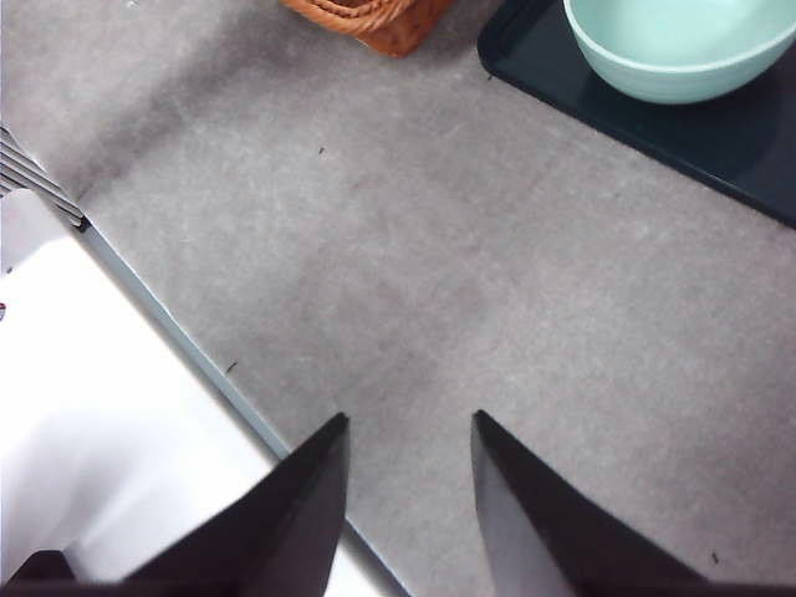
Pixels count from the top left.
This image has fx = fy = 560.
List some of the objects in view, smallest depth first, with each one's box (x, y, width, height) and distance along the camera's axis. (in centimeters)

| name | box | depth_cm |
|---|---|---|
| black tray | [478, 0, 318, 228] | 29.2 |
| mint green bowl | [563, 0, 233, 104] | 32.6 |

